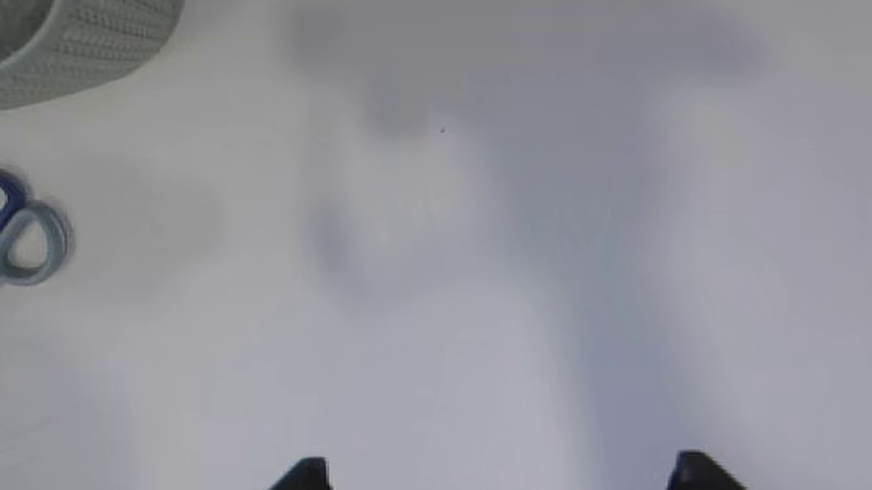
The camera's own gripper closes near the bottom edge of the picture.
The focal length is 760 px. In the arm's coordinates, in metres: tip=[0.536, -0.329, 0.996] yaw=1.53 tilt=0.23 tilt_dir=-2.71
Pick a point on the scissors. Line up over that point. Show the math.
Scissors: at (19, 213)
Going straight down, the gripper lands at: (535, 272)
Error right in the picture ≈ -0.211 m
Error up in the picture ≈ 0.022 m
Picture right, in the arm's axes = (cos(yaw), sin(yaw)) = (cos(1.53), sin(1.53)) = (0.041, 0.999)
Picture up, in the arm's axes = (-sin(yaw), cos(yaw)) = (-0.999, 0.041)
Move = error right * picture right + error up * picture up = -0.211 * (0.041, 0.999) + 0.022 * (-0.999, 0.041) = (-0.031, -0.210) m
Target = tip + move = (0.536, -0.329) + (-0.031, -0.210) = (0.505, -0.539) m
Length of the move = sqrt((-0.031)^2 + (-0.210)^2) = 0.212 m
Lined up before the move (within 0.02 m)? 0.212 >= 0.02, so no
